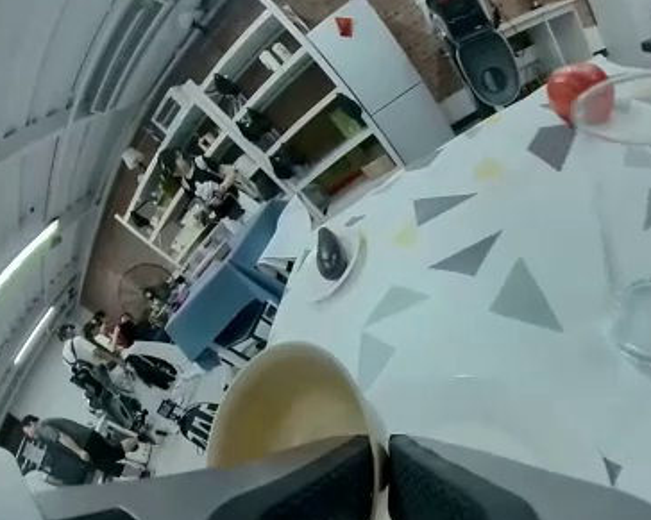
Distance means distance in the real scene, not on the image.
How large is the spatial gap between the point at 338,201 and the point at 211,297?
6.293 feet

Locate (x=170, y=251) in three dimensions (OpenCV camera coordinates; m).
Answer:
(-2.200, -0.172, 3.770)

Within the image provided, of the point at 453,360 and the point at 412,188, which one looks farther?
the point at 412,188

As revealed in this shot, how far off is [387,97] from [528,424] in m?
2.419

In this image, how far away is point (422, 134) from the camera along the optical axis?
7.023 ft

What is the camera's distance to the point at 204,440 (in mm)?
1421

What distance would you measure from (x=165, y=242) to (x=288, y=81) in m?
2.698

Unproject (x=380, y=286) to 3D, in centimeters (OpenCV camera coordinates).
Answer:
(6.1, 3.0, 30.1)

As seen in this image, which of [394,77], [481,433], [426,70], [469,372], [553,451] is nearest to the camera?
[553,451]

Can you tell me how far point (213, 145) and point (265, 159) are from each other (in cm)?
52.0

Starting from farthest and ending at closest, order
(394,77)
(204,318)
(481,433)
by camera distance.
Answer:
(394,77), (204,318), (481,433)

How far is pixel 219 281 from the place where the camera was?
46.25 inches

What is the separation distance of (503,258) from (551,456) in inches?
6.30

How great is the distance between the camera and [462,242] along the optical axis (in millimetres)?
252

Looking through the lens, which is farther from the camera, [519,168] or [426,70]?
[426,70]

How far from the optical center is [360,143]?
2.697 metres

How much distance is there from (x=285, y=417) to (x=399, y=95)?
7.919 ft

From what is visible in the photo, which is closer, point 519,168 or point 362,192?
point 519,168

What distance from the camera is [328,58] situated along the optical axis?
6.406 ft

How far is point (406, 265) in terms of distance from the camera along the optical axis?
29.2cm

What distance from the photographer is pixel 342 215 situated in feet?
1.851

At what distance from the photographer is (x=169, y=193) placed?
9.693ft

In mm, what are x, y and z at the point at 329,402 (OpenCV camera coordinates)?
(0, 75, 130)
